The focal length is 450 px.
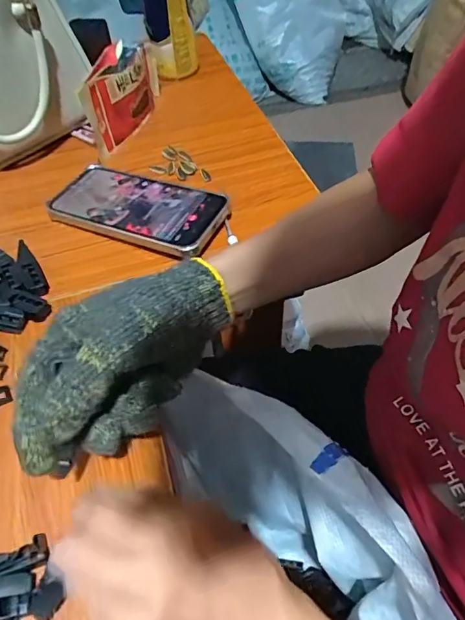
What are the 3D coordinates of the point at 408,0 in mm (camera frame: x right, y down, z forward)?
(634, -1114, 1618)

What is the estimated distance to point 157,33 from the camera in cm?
59.0

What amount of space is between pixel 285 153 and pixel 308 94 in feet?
4.424

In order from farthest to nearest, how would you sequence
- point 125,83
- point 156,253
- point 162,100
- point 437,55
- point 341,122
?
point 341,122, point 437,55, point 162,100, point 125,83, point 156,253

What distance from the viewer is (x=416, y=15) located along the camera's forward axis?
1.649m

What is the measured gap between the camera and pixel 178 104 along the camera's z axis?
57.3 centimetres

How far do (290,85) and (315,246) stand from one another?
1.556 m

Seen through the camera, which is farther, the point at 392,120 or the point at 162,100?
the point at 392,120

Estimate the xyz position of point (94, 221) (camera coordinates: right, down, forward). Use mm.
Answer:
(-129, -83, 420)

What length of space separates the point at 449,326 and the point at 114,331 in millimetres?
191

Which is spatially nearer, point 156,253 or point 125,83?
point 156,253

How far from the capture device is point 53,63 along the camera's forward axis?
1.548 ft

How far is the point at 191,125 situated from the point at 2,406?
0.379 metres

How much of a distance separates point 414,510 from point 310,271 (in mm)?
181

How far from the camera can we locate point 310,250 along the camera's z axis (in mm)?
325

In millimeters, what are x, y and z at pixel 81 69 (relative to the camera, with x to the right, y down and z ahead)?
(-171, -271, 507)

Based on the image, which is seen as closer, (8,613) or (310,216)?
(8,613)

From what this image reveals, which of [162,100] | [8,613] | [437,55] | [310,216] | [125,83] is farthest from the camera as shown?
[437,55]

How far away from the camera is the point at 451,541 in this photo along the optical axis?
0.293 meters

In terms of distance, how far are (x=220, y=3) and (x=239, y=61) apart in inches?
8.39

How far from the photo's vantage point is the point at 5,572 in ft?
0.798

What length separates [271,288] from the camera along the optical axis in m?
0.321

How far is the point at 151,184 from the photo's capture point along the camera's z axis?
17.40 inches
